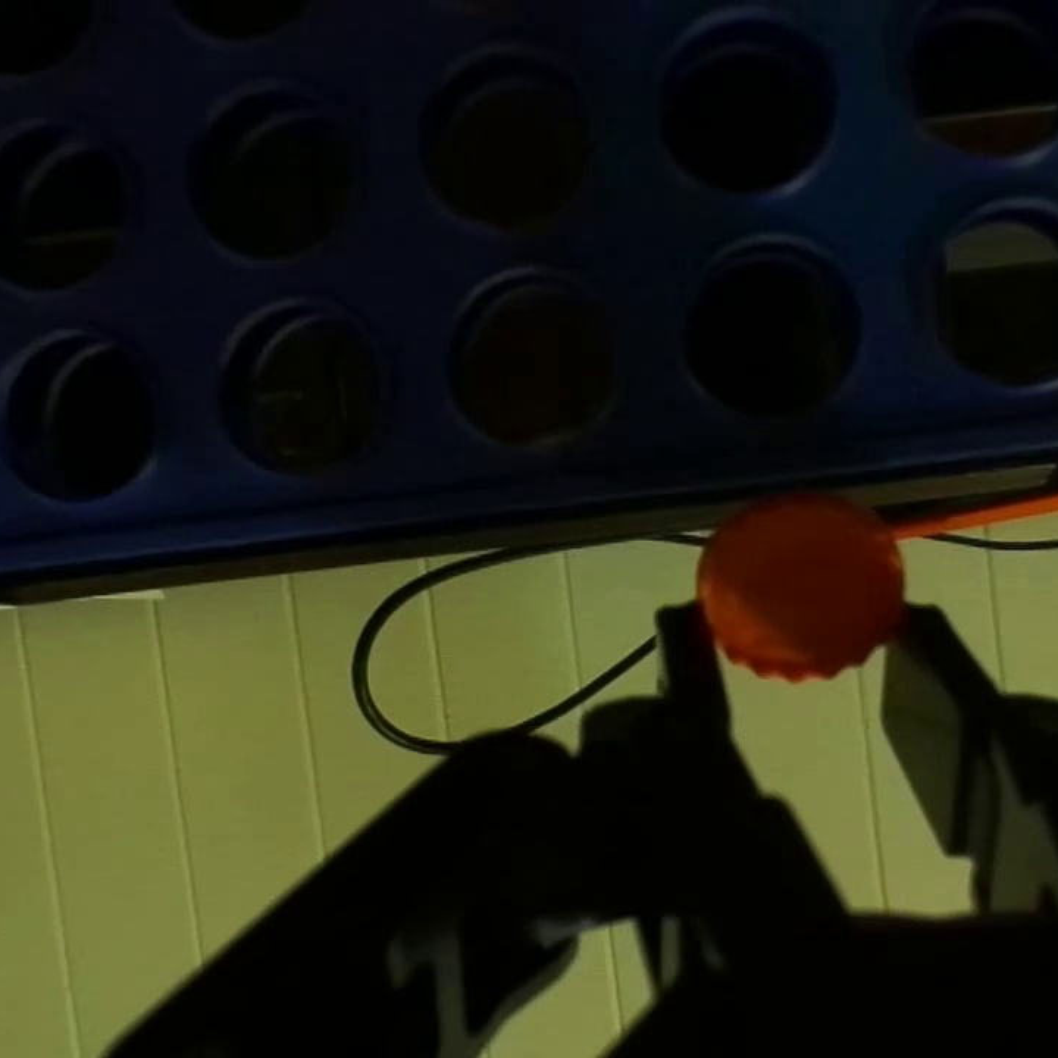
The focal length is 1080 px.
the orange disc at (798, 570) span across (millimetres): 30
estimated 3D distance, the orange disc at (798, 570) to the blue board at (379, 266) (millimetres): 76
